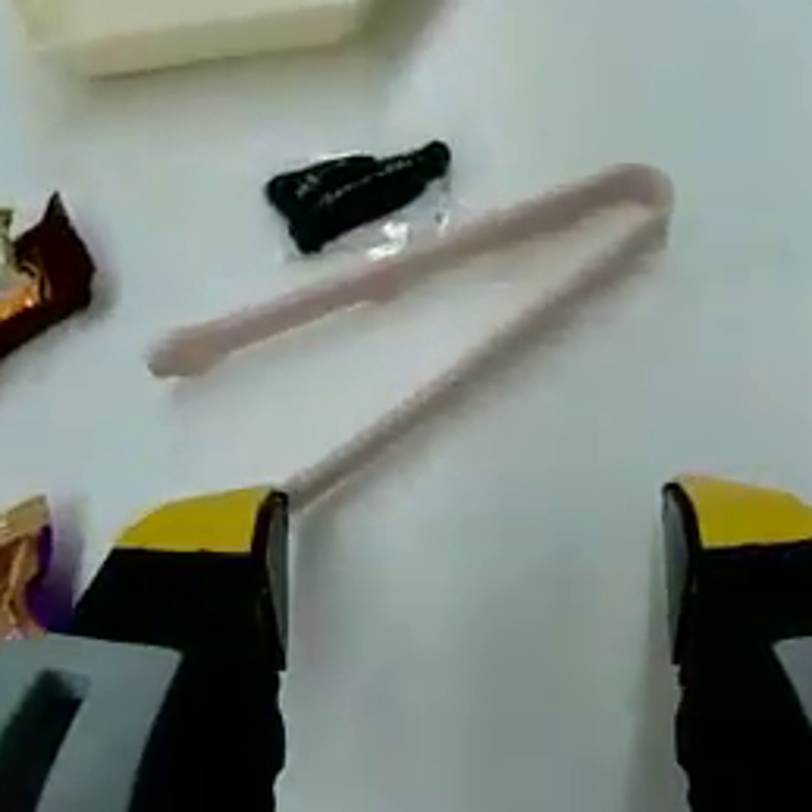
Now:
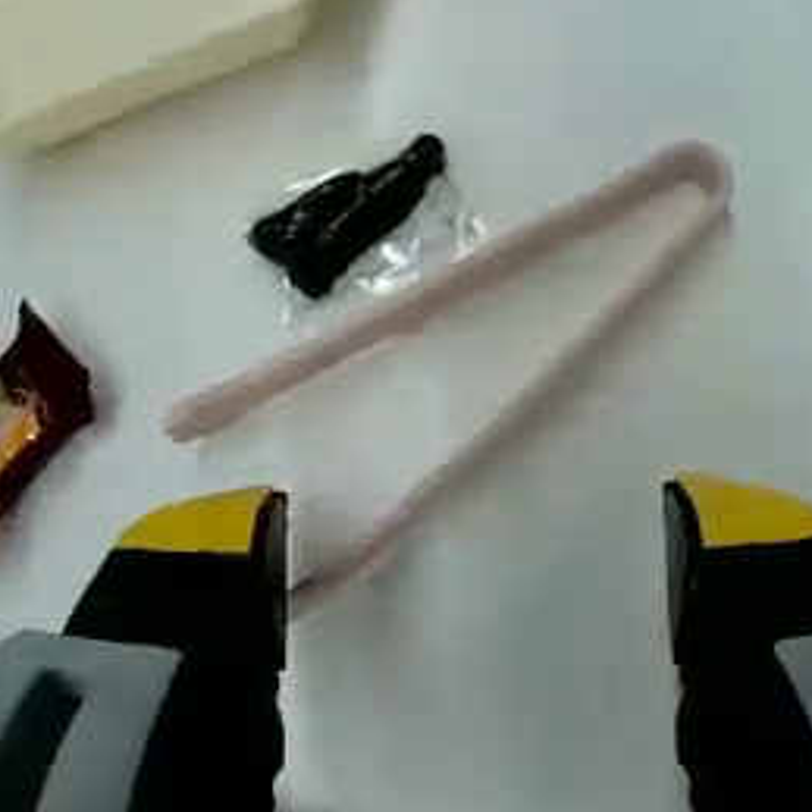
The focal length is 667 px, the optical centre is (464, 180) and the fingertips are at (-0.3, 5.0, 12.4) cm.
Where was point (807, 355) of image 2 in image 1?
[716, 369]
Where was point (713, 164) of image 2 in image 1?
[655, 187]
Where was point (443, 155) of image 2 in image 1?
[448, 162]
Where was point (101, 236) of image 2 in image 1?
[138, 159]
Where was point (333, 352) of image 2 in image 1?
[311, 307]
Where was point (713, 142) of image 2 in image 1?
[660, 168]
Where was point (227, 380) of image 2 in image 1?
[215, 319]
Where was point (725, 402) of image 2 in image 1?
[634, 401]
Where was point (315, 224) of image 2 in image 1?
[323, 188]
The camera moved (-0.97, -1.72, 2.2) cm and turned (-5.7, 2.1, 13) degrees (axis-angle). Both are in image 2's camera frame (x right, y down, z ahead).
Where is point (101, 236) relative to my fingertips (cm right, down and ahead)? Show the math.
Same point in image 1: (138, 159)
Lens distortion: significant, but it mostly cancels in the depth
Corrected for the turn = (138, 159) rotated by (5.7, -2.1, -13) degrees = (103, 170)
Disparity in y = 170 - 236 = -66 px
Pixels from centre = 170 - 180 = -10 px
Depth = (focal length * move down - pixels from centre * move ahead) / disparity = (667 * (-1.72) - (-10) * 2.2) / (-66) = (-1147.24 - (-22)) / (-66) = -1125.24 / (-66) = 17.0 cm
Right of the camera: about -10.3 cm
Down from the camera: about 1.6 cm
Offset = (right, down, depth) - fingertips = (-10.3, 1.6, 17.0) - (-0.3, 5.0, 12.4) = (-10.0, -3.4, 4.6) cm
Would closing now pinch that exact spot? no
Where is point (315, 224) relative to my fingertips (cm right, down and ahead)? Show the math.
Same point in image 1: (323, 188)
Lens distortion: small
Corrected for the turn = (323, 188) rotated by (5.7, -2.1, -13) degrees = (295, 157)
Disparity in y = 157 - 224 = -67 px
Pixels from centre = 157 - 180 = -23 px
Depth = (focal length * move down - pixels from centre * move ahead) / disparity = (667 * (-1.72) - (-23) * 2.2) / (-67) = (-1147.24 - (-50.6)) / (-67) = -1096.64 / (-67) = 16.4 cm
Right of the camera = (x - centre x) * depth / focal length = (315 - 464) * 16.4 / 667 = -3.7 cm
Down from the camera = (y - centre y) * depth / focal length = (224 - 180) * 16.4 / 667 = 1.1 cm
Offset = (right, down, depth) - fingertips = (-3.7, 1.1, 16.4) - (-0.3, 5.0, 12.4) = (-3.4, -3.9, 4.0) cm
Would closing now pinch that exact spot? no
